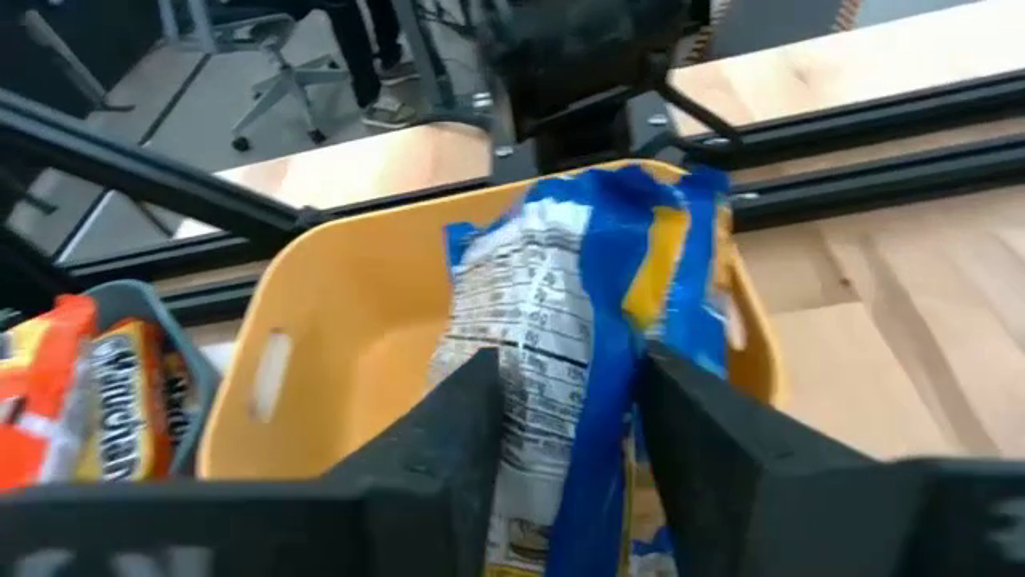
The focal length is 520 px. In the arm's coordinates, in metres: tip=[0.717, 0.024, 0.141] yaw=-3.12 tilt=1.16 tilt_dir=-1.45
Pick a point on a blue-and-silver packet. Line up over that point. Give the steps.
Blue-and-silver packet: pixel (585, 303)
Where the gripper would land: (561, 377)
Gap right in the picture ~ 0.008 m
Gap up in the picture ~ 0.003 m
Picture right, in the arm's axes = (cos(yaw), sin(yaw)) = (cos(-3.12), sin(-3.12)) = (-1.000, -0.022)
Picture up, in the arm's axes = (-sin(yaw), cos(yaw)) = (0.022, -1.000)
Move = gap right * picture right + gap up * picture up = 0.008 * (-1.000, -0.022) + 0.003 * (0.022, -1.000) = (-0.008, -0.003) m
New position = tip + move = (0.717, 0.024) + (-0.008, -0.003) = (0.709, 0.021) m
Length of the move = sqrt((-0.008)**2 + (-0.003)**2) = 0.009 m
Already lined up (within 0.02 m)? 0.009 < 0.02, so yes
